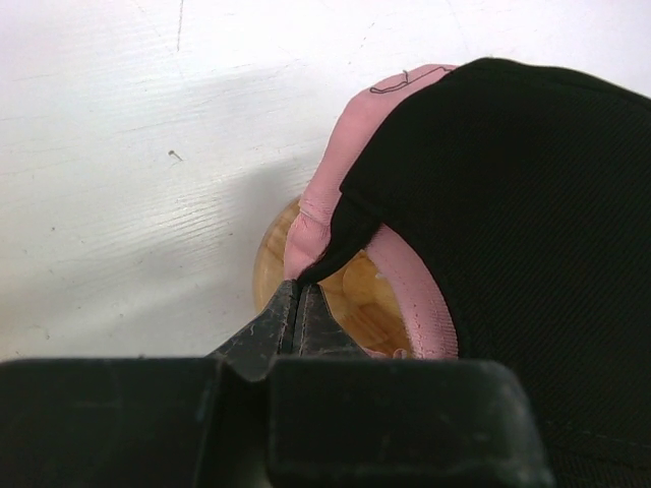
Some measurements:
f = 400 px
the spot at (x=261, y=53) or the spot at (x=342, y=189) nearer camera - the spot at (x=342, y=189)
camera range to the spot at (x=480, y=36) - 37 centimetres
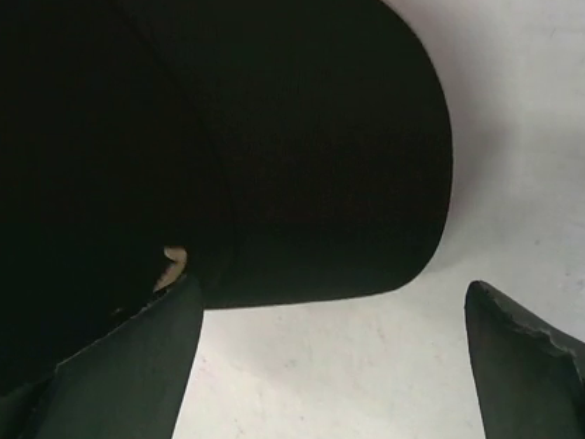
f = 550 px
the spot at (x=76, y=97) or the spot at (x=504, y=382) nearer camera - the spot at (x=504, y=382)
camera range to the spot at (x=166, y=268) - 17 centimetres
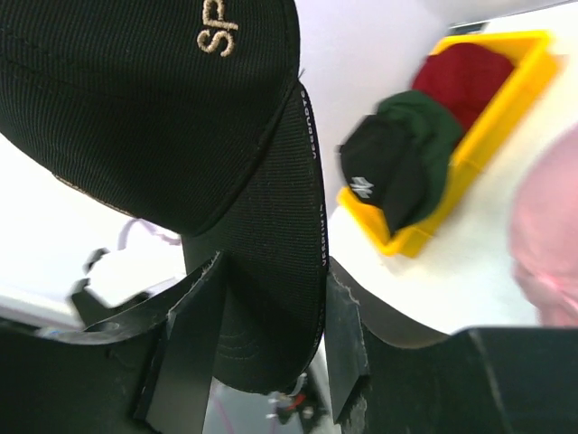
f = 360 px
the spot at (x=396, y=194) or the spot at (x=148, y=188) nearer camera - the spot at (x=148, y=188)
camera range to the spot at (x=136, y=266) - 47 centimetres
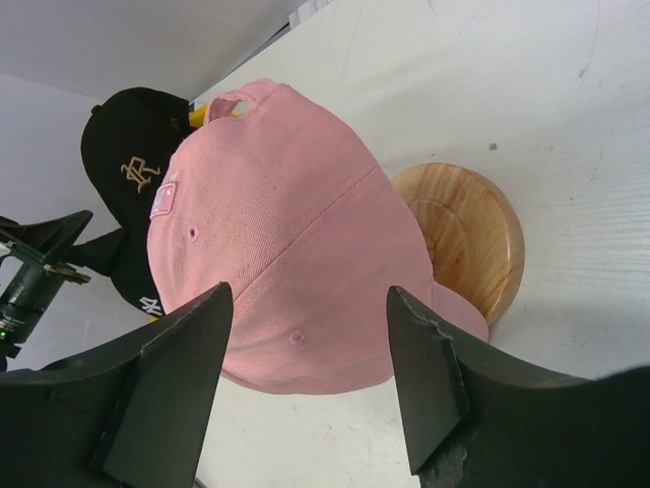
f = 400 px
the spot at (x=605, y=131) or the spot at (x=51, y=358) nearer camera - the spot at (x=605, y=131)
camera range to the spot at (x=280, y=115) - 19 centimetres
